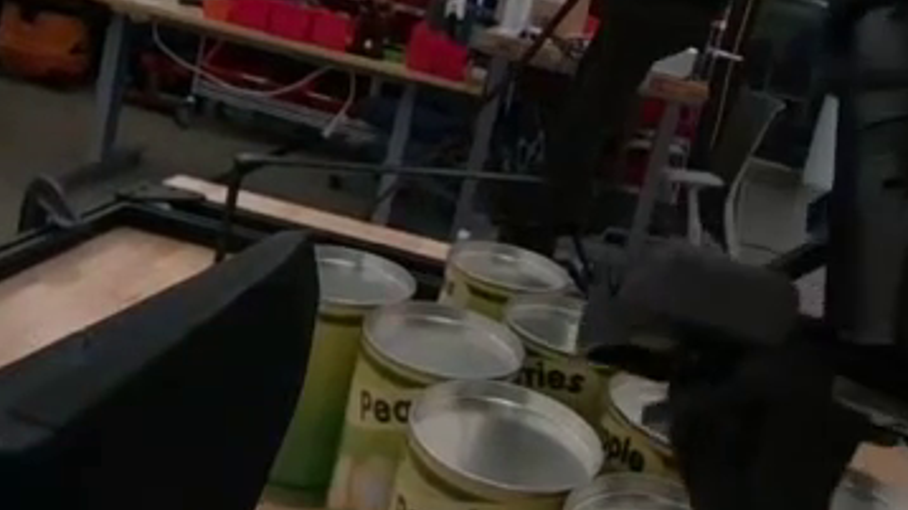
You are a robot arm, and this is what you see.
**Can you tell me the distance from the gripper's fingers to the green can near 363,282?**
290 millimetres

